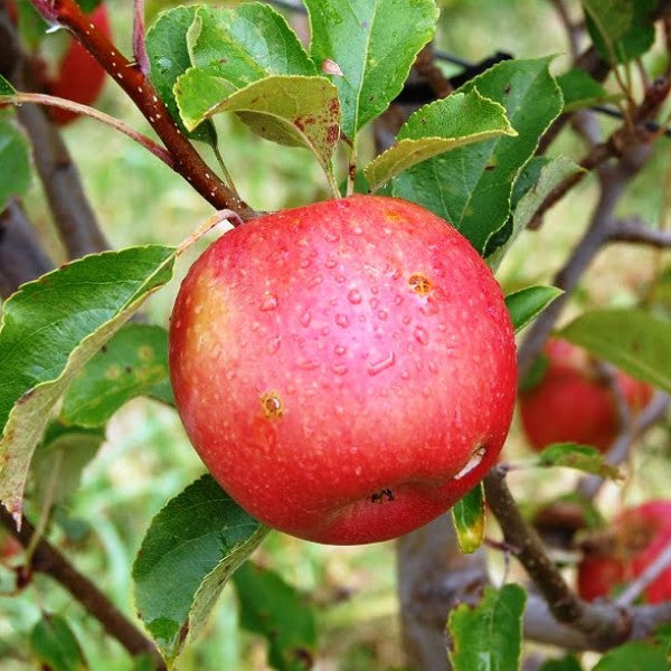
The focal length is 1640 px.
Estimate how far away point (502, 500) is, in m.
0.432
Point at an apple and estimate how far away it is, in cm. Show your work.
Pixel: (345, 367)
Endpoints: (204, 253), (479, 478)
Apparent span = √((479 - 204)² + (478 - 253)²) = 355 px
Real span ≈ 7.5 cm
Depth = focal length × real span / apparent span = 1640 × 7.5 / 355 = 34.6 cm
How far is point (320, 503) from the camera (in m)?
0.347
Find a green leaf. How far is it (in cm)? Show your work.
Pixel: (487, 161)
Endpoints: (444, 217), (549, 58)
Apparent span = √((549 - 444)² + (217 - 58)²) = 191 px
Real span ≈ 4.8 cm
Depth = focal length × real span / apparent span = 1640 × 4.8 / 191 = 41.2 cm
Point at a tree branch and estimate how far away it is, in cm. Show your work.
Pixel: (549, 577)
Endpoints: (484, 479), (612, 646)
Apparent span = √((612 - 484)² + (646 - 479)²) = 210 px
Real span ≈ 6.1 cm
Depth = focal length × real span / apparent span = 1640 × 6.1 / 210 = 47.6 cm
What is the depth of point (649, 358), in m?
0.524
